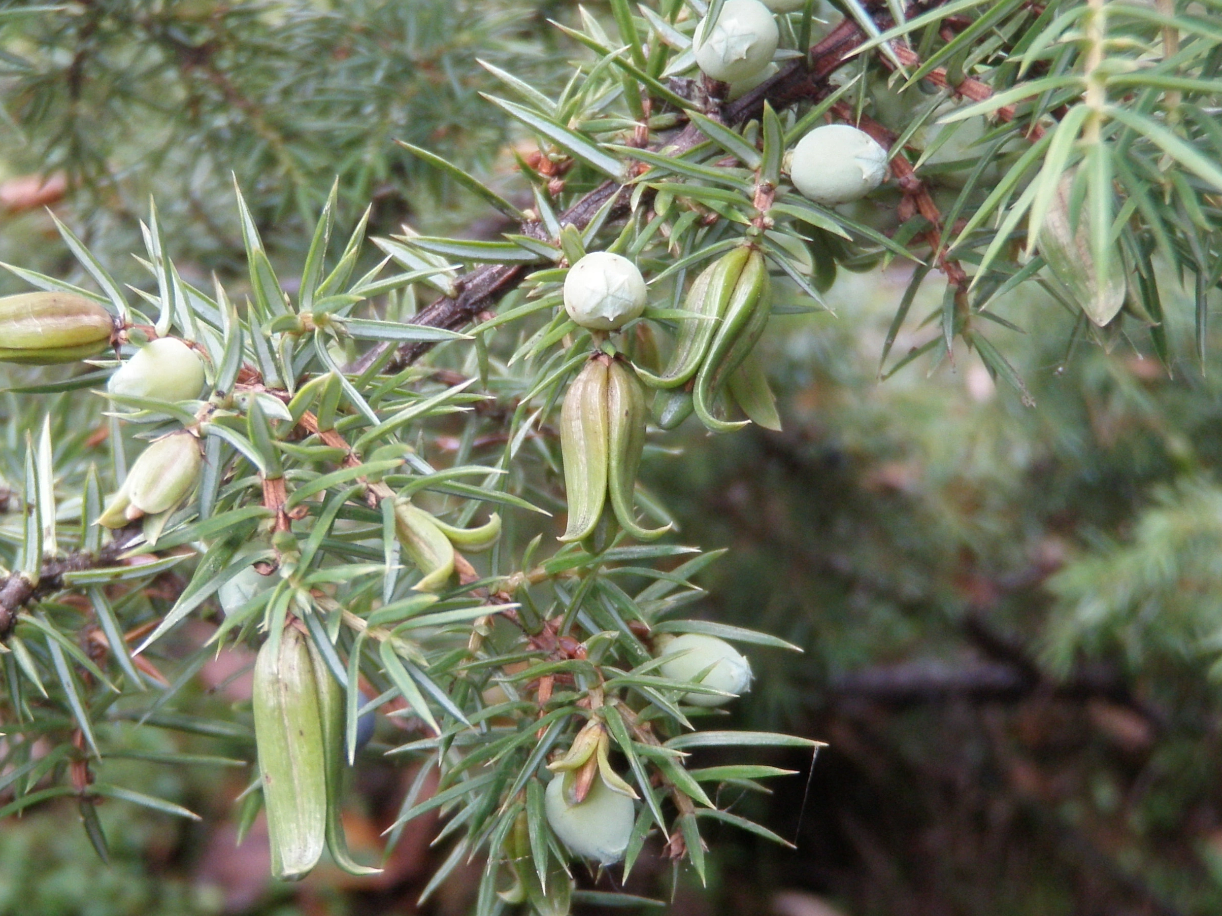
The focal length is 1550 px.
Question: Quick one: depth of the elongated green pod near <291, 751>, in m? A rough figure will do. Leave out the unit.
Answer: 0.08

